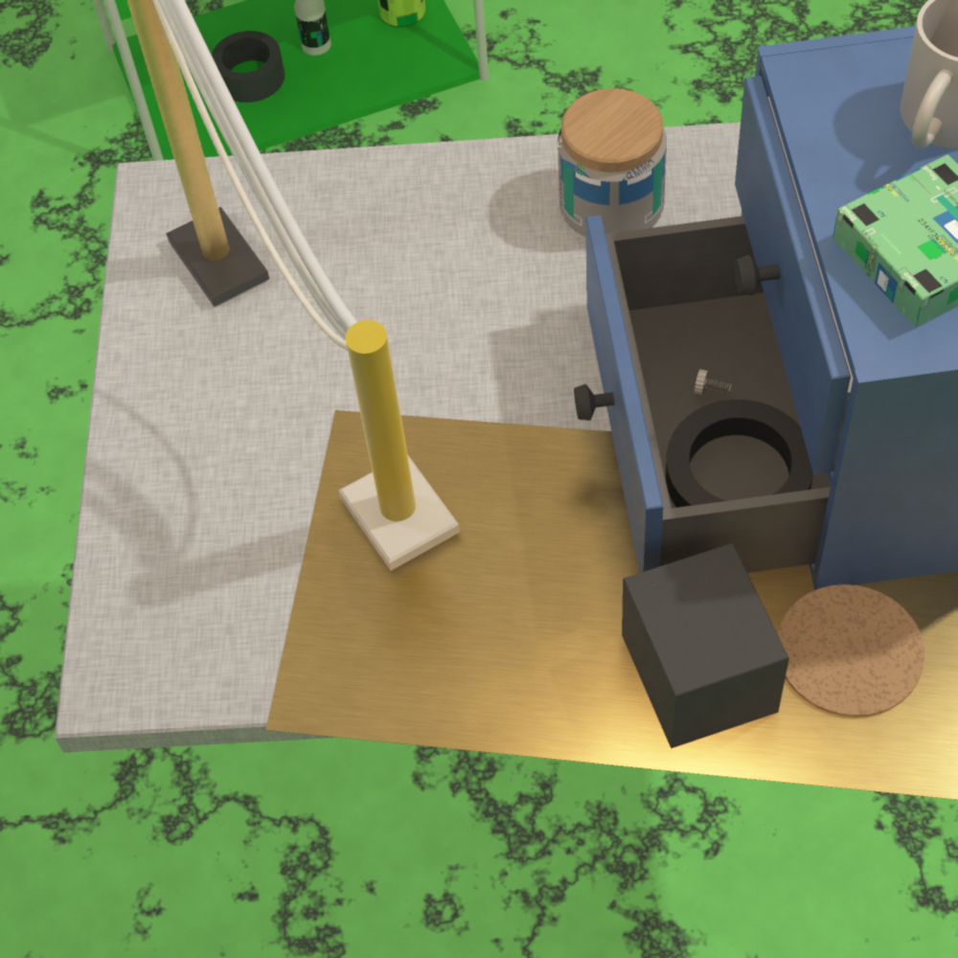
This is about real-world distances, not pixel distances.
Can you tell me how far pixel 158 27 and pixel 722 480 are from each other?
1.738ft

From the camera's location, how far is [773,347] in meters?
1.376

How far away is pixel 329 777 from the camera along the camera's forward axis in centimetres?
210.4

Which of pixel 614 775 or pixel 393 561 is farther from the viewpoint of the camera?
pixel 614 775

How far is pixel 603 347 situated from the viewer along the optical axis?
4.328 feet

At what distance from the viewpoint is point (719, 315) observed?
139.6 centimetres

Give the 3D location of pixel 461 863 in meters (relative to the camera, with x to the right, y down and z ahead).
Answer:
(-0.021, 0.451, 2.035)

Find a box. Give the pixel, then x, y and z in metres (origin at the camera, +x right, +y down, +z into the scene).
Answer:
(908,239), at (0.266, -0.148, 1.074)

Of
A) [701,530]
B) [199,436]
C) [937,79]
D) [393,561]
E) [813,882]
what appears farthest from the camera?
[813,882]

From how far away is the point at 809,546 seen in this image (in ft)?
4.096

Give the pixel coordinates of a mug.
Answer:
(933,77)

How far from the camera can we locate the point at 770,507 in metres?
1.196

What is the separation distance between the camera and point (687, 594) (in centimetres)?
117.8

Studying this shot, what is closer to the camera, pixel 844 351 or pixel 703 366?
pixel 844 351

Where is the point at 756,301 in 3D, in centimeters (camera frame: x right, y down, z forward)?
(22.4, -14.3, 140.1)

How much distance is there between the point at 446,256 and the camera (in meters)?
1.464

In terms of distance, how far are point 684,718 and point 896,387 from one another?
0.270m

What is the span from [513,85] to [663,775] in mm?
1172

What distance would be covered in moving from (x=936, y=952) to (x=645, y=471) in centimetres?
100.8
